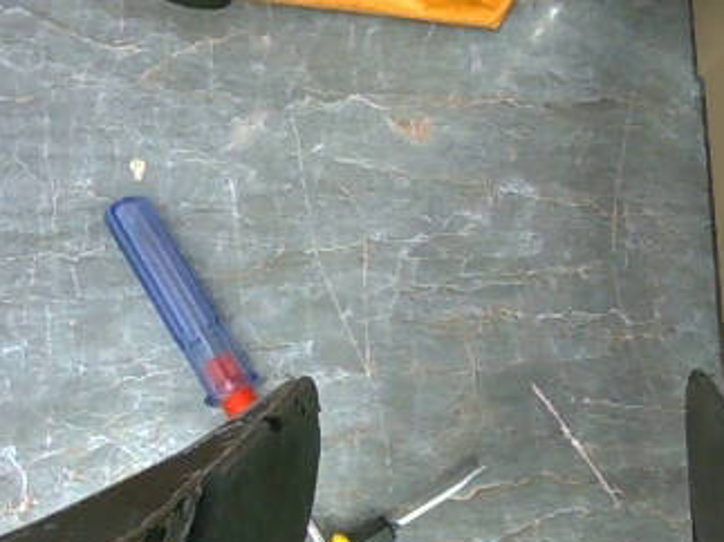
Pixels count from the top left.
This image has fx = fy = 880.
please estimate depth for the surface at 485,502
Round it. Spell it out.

Thirty-eight centimetres.

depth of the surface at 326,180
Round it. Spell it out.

Forty-two centimetres.

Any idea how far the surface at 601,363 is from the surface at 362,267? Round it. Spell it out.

Twelve centimetres.

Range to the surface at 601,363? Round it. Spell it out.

Forty centimetres.

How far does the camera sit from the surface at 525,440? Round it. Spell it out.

Thirty-nine centimetres.

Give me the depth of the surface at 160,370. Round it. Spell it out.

Thirty-nine centimetres.

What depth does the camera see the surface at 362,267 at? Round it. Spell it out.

Forty-one centimetres.

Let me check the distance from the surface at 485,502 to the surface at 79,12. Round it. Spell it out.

Twenty-nine centimetres.

